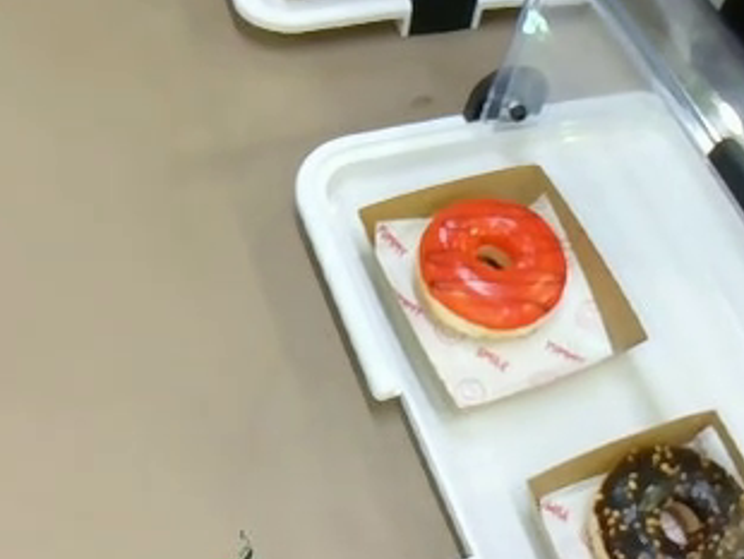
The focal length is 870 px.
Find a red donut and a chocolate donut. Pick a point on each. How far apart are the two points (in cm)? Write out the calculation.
Red donut: pixel (490, 257), depth ≈ 51.0 cm
Chocolate donut: pixel (673, 524), depth ≈ 45.0 cm
Difference in the image plane ≈ 17.6 cm
Depth difference = 51.0 - 45.0 = 6.0 cm
Total distance = √(difference in the image plane² + depth difference²) = √(17.6² + 6.0²) = 18.6 cm
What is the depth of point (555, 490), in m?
0.460
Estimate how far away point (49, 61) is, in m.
0.563
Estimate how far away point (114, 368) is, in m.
0.464
